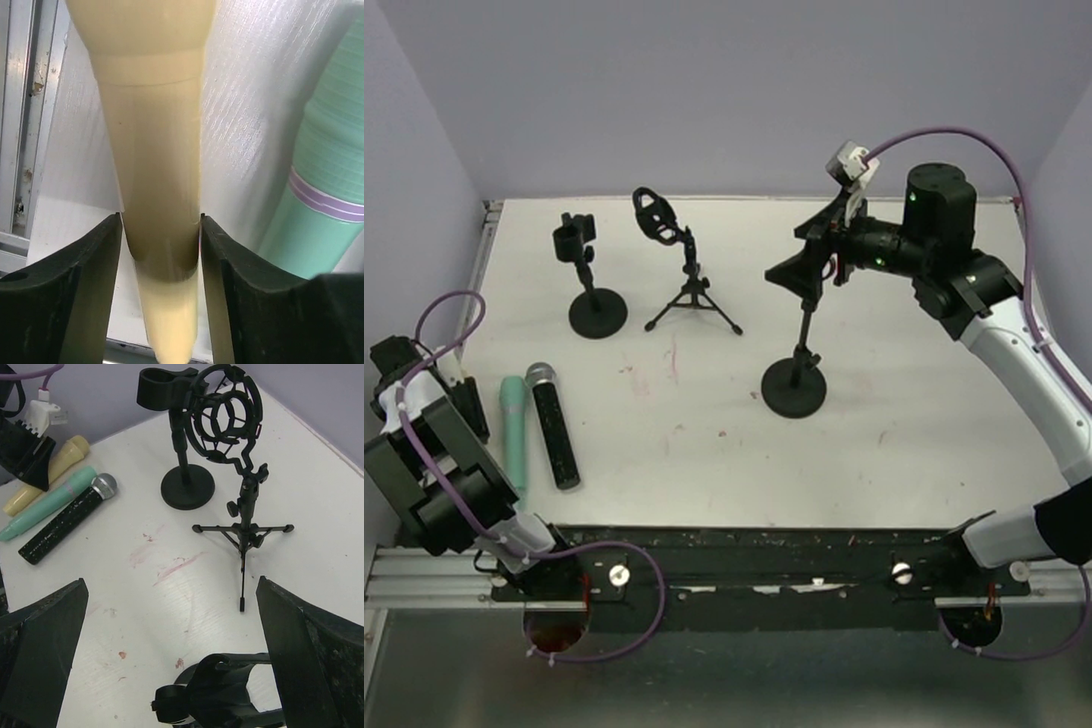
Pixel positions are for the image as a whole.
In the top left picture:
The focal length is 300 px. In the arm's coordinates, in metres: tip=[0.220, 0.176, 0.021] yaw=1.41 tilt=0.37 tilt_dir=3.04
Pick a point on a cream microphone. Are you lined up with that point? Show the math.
Cream microphone: at (157, 151)
Spot straight below the gripper: (160, 223)
Offset right in the picture ≈ 0.001 m
Offset up in the picture ≈ 0.049 m
Picture right, in the arm's axes = (cos(yaw), sin(yaw)) = (cos(1.41), sin(1.41)) = (0.160, 0.987)
Picture up, in the arm's axes = (-sin(yaw), cos(yaw)) = (-0.987, 0.160)
Move = offset right × picture right + offset up × picture up = 0.001 × (0.160, 0.987) + 0.049 × (-0.987, 0.160) = (-0.048, 0.009) m
New position = tip + move = (0.220, 0.176) + (-0.048, 0.009) = (0.172, 0.185) m
Distance to move = √((-0.048)² + 0.009²) = 0.049 m
Lined up (within 0.02 m)? 0.049 ≥ 0.02, so no
